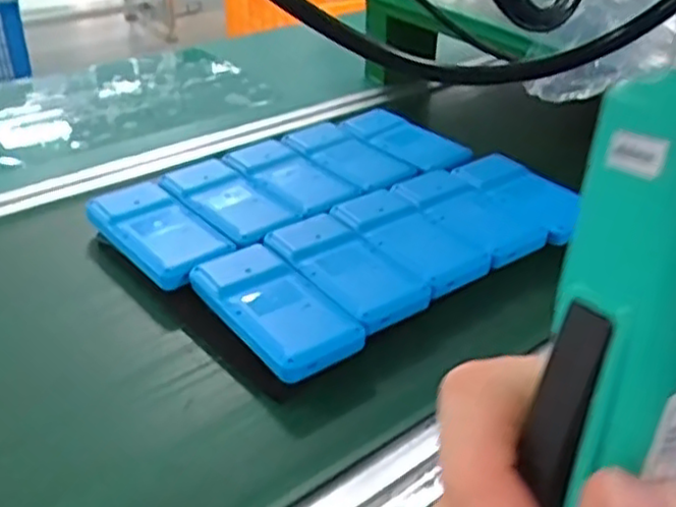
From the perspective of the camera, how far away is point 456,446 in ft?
0.445

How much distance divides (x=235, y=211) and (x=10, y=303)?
198 millimetres

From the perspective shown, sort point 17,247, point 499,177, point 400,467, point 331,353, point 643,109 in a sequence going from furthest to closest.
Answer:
point 499,177
point 17,247
point 331,353
point 400,467
point 643,109

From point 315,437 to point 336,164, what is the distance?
33.5 centimetres

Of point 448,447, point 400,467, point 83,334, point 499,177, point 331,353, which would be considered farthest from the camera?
point 499,177

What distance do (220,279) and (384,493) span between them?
204 millimetres

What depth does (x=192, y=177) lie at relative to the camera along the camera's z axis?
66.2 centimetres

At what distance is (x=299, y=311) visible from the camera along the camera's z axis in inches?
19.95

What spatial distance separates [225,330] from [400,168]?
282mm

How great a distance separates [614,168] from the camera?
116mm

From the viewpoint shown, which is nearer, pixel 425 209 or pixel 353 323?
pixel 353 323

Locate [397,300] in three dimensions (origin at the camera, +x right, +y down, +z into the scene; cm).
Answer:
(4.4, 3.5, 52.6)

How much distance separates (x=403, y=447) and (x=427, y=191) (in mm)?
291

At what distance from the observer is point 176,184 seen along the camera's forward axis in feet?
2.139

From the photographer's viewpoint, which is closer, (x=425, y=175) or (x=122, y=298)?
(x=122, y=298)

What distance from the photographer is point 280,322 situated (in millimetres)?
493

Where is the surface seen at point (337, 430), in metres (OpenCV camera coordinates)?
(0.000, 0.111, 0.447)

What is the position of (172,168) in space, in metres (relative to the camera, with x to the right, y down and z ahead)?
(-0.156, -0.080, 0.670)

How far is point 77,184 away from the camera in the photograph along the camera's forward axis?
637 mm

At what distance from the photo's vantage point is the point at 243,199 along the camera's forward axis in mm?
643

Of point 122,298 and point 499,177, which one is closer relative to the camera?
point 122,298

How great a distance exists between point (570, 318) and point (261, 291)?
40.5cm

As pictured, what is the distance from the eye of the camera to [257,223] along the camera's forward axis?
0.610 metres
